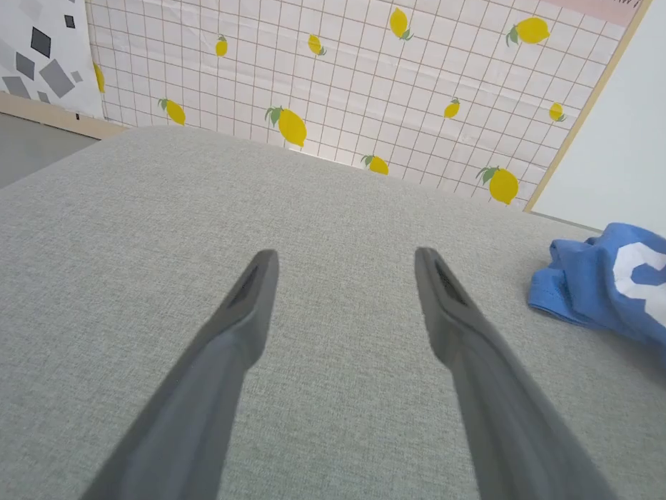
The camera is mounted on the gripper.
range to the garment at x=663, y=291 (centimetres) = 21.6
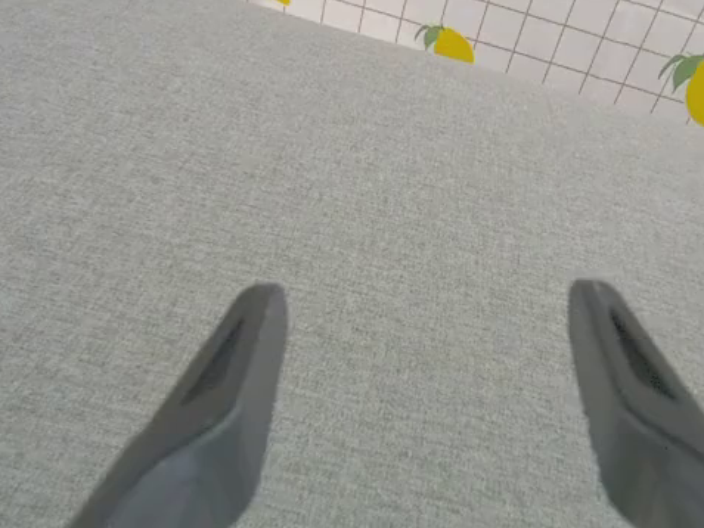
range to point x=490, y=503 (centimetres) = 18.1
